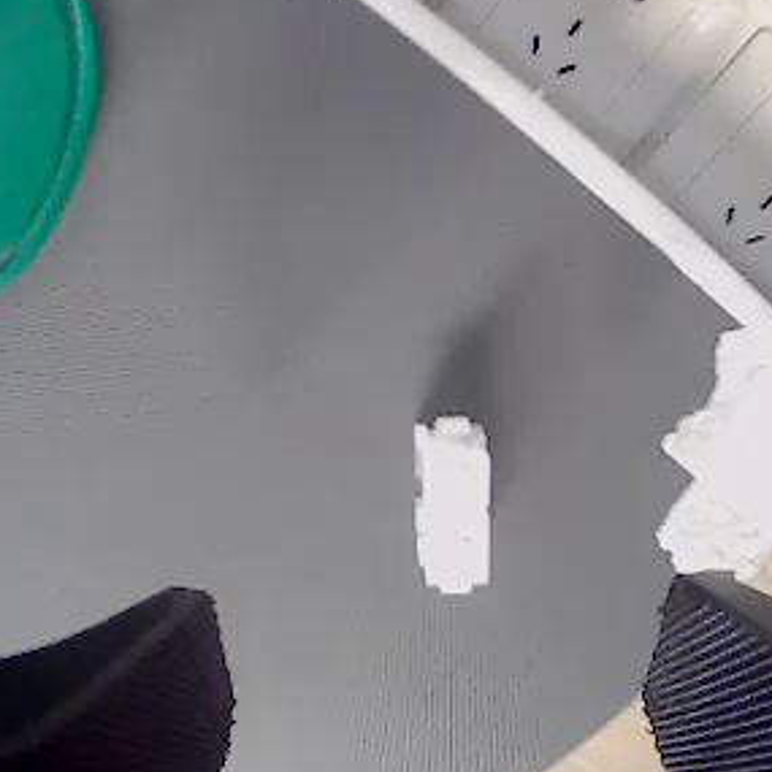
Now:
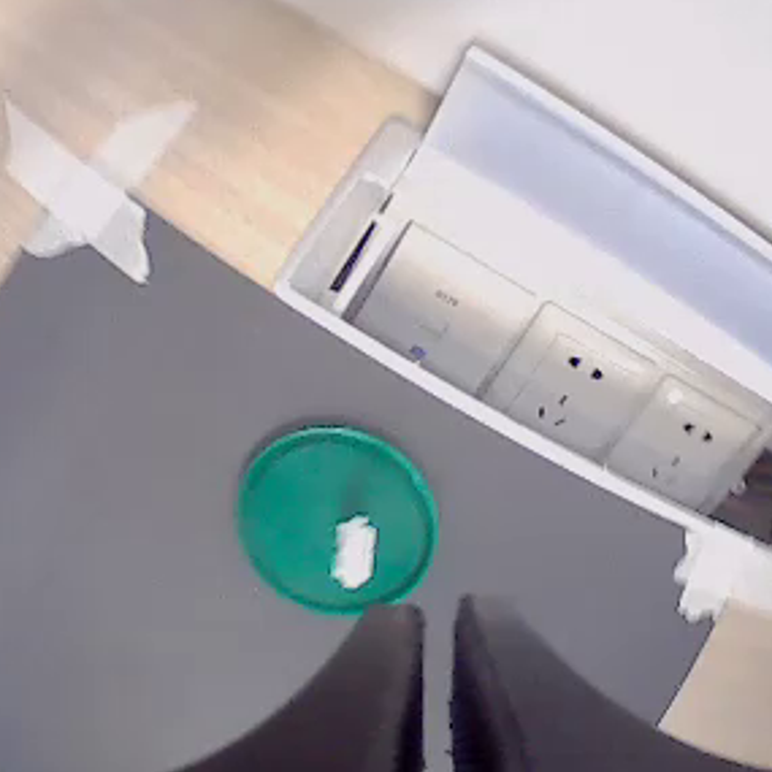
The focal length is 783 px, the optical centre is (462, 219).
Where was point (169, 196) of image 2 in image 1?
out of view
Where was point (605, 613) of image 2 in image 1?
hidden
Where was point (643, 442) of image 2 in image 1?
[713, 147]
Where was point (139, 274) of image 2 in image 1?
out of view
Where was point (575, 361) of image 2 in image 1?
out of view
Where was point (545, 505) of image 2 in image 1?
[343, 142]
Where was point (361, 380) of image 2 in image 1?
out of view
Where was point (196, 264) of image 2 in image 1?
out of view
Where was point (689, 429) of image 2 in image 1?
out of view
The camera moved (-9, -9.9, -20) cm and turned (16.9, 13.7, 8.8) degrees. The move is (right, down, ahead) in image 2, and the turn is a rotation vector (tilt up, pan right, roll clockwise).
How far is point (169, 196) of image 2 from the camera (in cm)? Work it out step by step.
Same point in image 1: out of view, so can't triangulate
Depth: about 33.9 cm
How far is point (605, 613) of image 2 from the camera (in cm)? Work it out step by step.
Same point in image 1: hidden, so can't triangulate
Depth: about 31.1 cm
